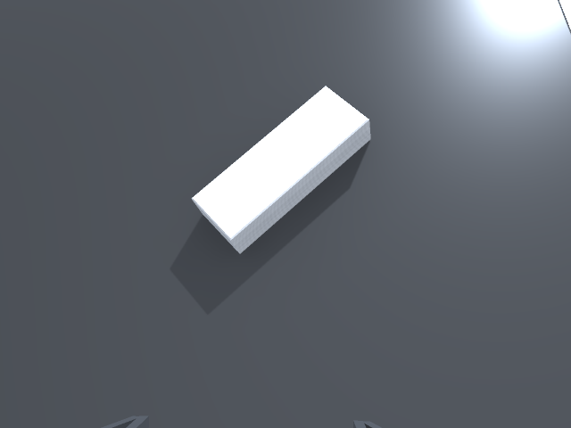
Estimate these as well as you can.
In this image, the depth of the block at (283,168) is roughly 26.9 cm.
The spot at pixel (75,207) appears at a camera distance of 30.5 cm.
Straight-line distance, the spot at pixel (454,416) to the block at (283,168): 13.5 cm.
The depth of the spot at pixel (269,193) is 26.5 cm.
The distance between the lens and the spot at pixel (454,416) is 22.5 cm.
From the viewpoint, the spot at pixel (508,115) is farther than the spot at pixel (561,358) by approximately 5.4 cm.
distance from the spot at pixel (269,193) to the spot at pixel (358,306) is roughly 6.8 cm
In camera coordinates, the spot at pixel (358,306) has a depth of 25.2 cm.
